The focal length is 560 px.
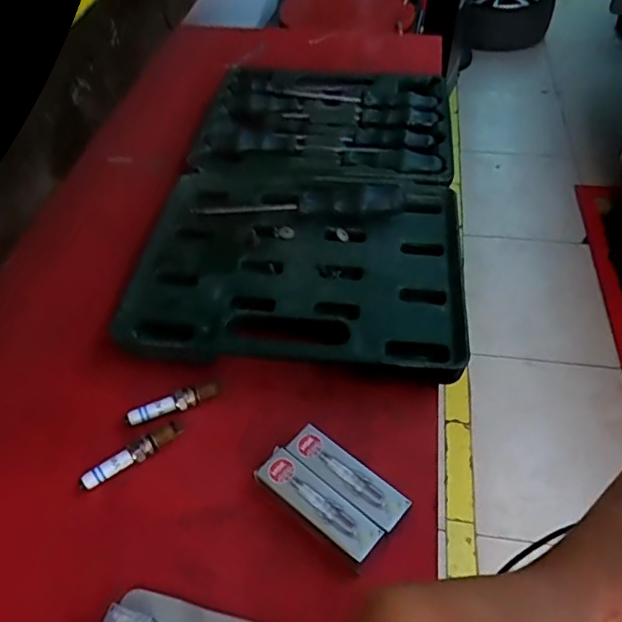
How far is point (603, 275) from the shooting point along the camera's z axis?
2078mm

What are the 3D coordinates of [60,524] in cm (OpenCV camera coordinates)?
(-15.7, 13.3, 34.8)

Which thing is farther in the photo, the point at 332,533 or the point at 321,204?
the point at 321,204

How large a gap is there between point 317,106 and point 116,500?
46.1 cm

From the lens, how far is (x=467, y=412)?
1.747 meters

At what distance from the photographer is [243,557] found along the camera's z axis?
33.5 centimetres

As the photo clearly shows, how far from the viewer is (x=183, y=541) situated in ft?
1.128

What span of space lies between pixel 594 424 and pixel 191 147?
168.4 cm

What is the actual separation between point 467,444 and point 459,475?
0.097 metres

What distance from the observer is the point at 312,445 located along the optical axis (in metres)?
0.367

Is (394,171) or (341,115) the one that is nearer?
(394,171)

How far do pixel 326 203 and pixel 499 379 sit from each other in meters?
1.502

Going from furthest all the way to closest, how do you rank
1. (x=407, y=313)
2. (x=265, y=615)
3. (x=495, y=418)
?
(x=495, y=418) > (x=407, y=313) > (x=265, y=615)

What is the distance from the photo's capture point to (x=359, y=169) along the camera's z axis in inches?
21.23

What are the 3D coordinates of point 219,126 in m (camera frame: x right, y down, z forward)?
(-0.099, -0.199, 0.601)

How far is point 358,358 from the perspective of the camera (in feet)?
1.325

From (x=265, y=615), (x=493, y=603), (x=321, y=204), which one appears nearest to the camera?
(x=493, y=603)

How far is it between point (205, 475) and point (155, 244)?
213 mm

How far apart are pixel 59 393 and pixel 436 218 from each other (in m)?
0.349

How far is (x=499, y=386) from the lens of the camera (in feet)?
5.970

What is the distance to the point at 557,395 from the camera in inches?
71.63

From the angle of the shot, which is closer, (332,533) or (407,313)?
(332,533)

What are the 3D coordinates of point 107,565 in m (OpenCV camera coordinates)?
(-0.123, 0.154, 0.337)
